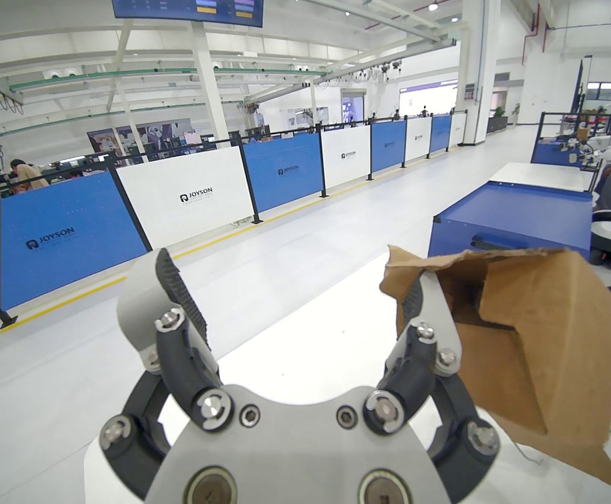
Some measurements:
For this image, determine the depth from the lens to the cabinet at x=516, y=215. Around 2.4 feet.
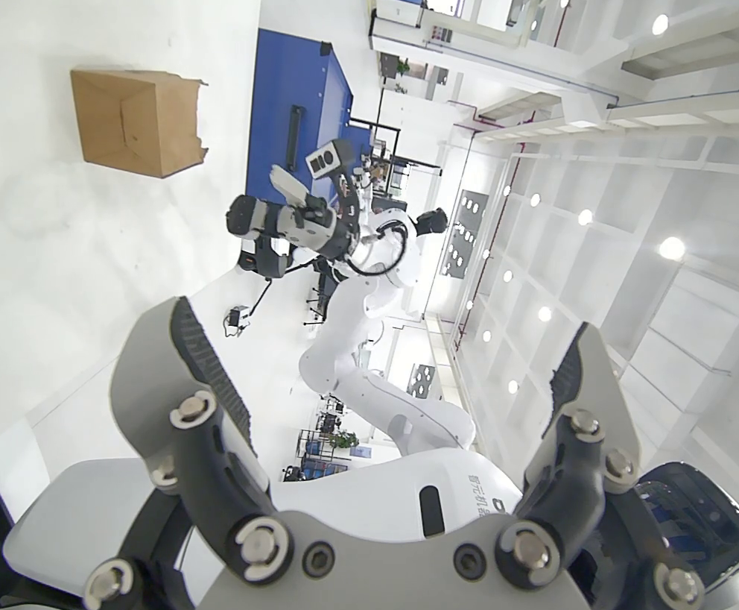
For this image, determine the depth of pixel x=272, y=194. Around 2.7 feet.
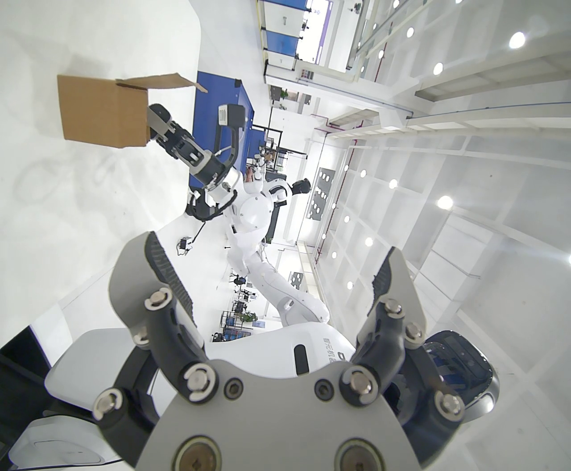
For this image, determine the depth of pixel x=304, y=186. Around 8.8 feet.
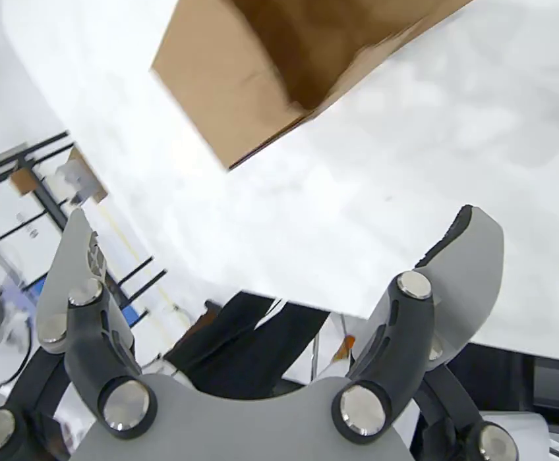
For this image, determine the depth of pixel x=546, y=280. Around 0.7 feet.
